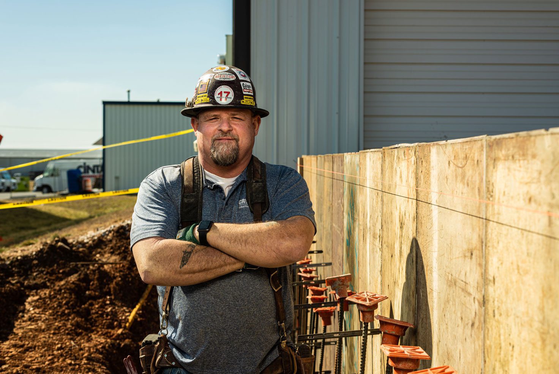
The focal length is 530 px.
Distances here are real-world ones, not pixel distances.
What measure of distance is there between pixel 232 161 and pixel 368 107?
158 inches

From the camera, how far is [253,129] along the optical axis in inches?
120

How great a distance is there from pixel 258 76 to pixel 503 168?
508 centimetres

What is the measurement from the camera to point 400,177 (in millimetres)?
2449

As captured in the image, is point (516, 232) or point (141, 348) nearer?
point (516, 232)

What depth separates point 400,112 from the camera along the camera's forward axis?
6438 mm

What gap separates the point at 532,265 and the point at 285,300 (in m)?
1.64

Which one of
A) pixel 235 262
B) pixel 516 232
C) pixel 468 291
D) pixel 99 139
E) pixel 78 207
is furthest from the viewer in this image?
pixel 99 139

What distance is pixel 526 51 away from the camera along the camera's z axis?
6.39m

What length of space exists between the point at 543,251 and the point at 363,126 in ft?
16.9

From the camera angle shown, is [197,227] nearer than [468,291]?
No

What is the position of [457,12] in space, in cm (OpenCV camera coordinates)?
(216, -211, 637)

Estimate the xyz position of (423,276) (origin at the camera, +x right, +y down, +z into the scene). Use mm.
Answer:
(589, 363, 2146)

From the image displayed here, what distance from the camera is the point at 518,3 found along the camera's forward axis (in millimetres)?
6371

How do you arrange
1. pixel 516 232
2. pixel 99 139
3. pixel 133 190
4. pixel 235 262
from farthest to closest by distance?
1. pixel 99 139
2. pixel 133 190
3. pixel 235 262
4. pixel 516 232

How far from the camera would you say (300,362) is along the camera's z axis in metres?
2.71

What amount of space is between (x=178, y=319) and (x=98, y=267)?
6.68m

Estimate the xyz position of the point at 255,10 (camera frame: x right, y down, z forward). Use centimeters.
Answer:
(-28, -207, 620)

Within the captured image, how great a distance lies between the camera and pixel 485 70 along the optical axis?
642cm

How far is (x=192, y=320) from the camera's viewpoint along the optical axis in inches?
101

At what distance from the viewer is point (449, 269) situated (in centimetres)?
184

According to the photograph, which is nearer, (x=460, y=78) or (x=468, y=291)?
(x=468, y=291)

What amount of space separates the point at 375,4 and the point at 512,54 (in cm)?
178
